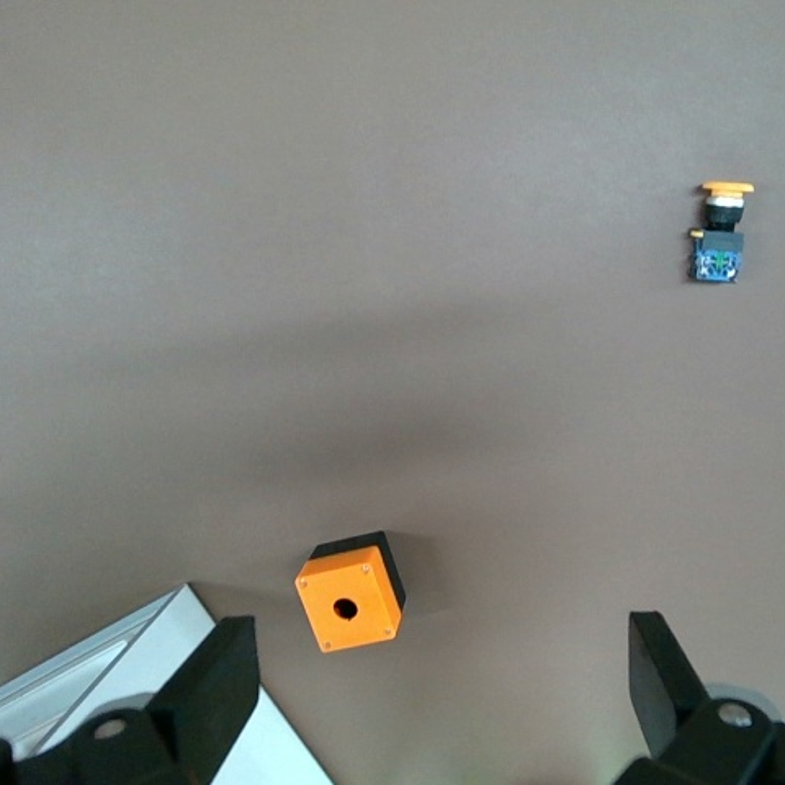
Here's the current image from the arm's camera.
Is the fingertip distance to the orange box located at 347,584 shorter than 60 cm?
yes
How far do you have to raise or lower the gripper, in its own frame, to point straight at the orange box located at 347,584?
15.2 cm down
